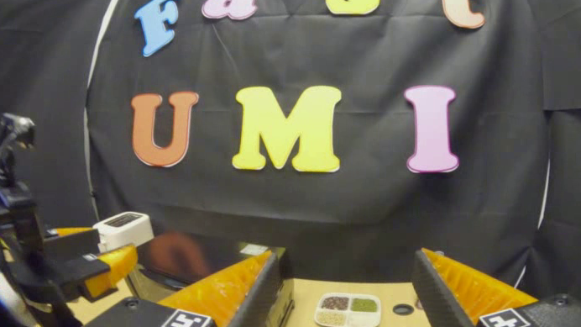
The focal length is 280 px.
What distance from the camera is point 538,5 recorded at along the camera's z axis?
0.464 meters

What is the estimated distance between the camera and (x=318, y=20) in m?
0.811

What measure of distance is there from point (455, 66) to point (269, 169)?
705mm

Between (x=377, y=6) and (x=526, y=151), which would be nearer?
(x=526, y=151)

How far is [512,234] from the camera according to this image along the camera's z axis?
2.030 ft

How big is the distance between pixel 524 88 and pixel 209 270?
1061 millimetres

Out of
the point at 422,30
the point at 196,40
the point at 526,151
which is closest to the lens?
the point at 526,151

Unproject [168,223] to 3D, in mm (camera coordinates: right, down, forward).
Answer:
(-481, 260, 934)

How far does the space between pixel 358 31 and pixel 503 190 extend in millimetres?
766

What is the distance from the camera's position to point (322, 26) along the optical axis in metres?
0.809

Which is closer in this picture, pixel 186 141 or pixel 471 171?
pixel 471 171

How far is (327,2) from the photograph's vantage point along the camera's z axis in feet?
2.631

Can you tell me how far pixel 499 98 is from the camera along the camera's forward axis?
62.8cm

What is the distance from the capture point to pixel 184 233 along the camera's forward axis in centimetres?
68.4

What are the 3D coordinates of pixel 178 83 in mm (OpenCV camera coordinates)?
(-443, -333, 920)

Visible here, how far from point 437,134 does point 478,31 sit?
46.7 cm

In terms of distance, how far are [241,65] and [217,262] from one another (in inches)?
27.83

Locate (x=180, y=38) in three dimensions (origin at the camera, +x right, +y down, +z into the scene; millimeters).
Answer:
(-485, -565, 924)

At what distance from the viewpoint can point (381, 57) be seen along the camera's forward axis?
758 millimetres

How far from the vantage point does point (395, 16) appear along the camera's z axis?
73.7 centimetres

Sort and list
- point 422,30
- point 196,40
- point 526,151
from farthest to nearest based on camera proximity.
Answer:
point 196,40 > point 422,30 > point 526,151

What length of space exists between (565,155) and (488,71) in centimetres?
40.3
